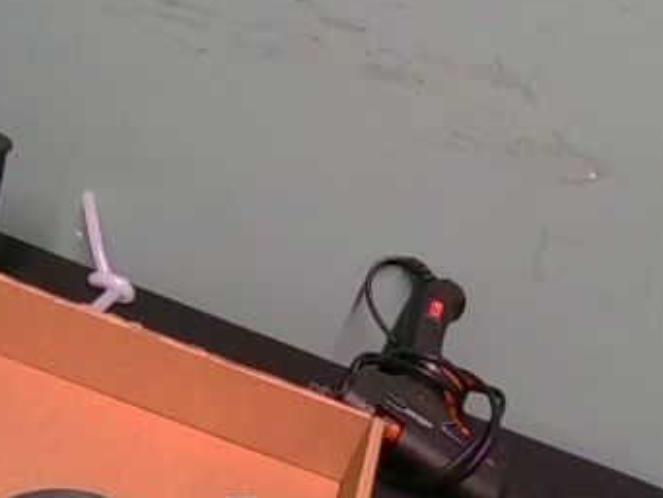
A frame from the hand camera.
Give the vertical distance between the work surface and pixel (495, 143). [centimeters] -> 14.9cm
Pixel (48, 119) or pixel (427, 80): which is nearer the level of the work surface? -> pixel (48, 119)
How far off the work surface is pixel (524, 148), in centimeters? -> 15.2cm
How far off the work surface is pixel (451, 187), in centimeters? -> 11.9cm
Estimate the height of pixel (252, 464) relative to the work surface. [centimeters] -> 0.0cm
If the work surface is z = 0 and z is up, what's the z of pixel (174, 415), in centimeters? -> 0.0cm
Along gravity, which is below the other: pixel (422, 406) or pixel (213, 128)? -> pixel (422, 406)
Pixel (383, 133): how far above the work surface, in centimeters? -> 13.3cm
